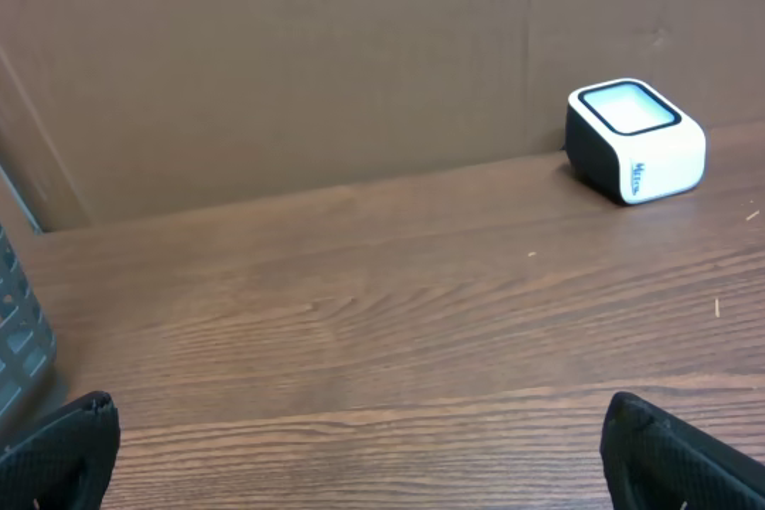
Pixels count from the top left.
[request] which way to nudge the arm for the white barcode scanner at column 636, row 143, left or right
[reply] Right.
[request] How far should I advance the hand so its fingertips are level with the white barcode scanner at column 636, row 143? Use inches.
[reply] 14.2 inches.
